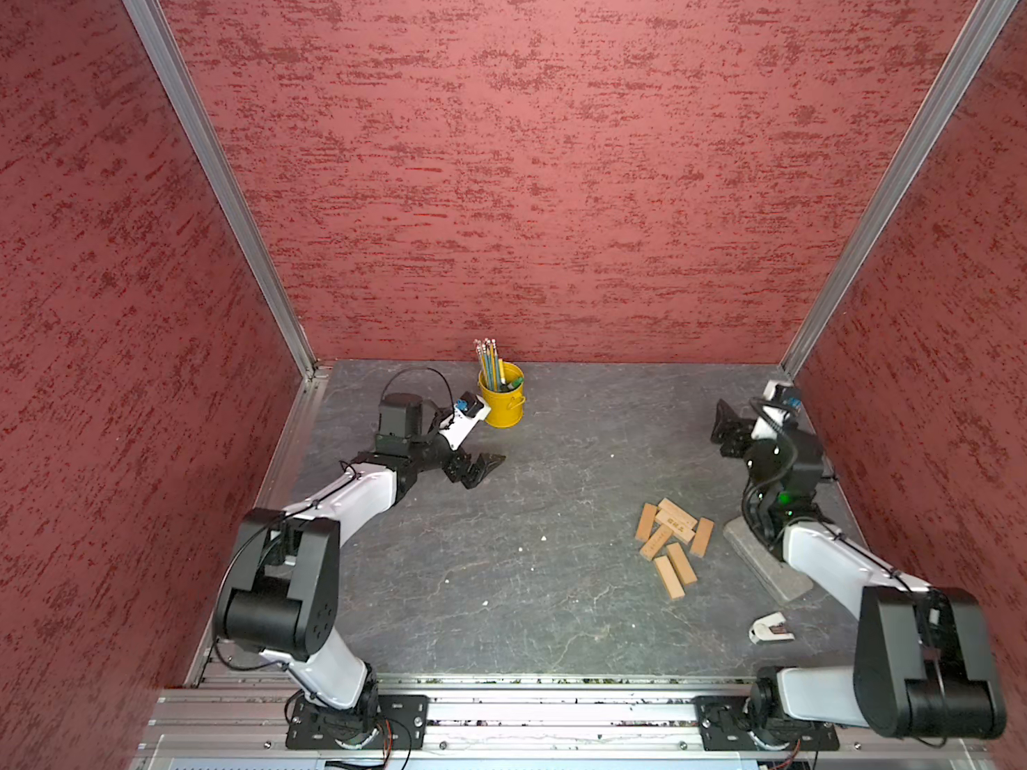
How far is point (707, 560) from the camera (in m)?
0.930
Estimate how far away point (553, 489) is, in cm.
102.0
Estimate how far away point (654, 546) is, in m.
0.930
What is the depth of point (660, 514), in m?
0.971
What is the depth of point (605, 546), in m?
0.941
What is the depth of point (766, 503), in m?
0.699
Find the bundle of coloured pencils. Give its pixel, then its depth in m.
(494, 372), 1.053 m
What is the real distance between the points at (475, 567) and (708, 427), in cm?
59.5
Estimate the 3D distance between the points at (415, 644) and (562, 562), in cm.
28.7
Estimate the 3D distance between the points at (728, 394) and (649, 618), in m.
0.582
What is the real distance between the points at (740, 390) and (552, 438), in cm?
47.4
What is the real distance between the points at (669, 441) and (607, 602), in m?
0.389
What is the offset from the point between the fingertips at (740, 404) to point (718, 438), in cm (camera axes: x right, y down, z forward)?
-5.7, 5.6, -5.1
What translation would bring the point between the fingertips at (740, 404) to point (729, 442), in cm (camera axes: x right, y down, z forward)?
-4.9, 6.2, -7.5
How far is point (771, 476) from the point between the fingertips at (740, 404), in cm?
20.3
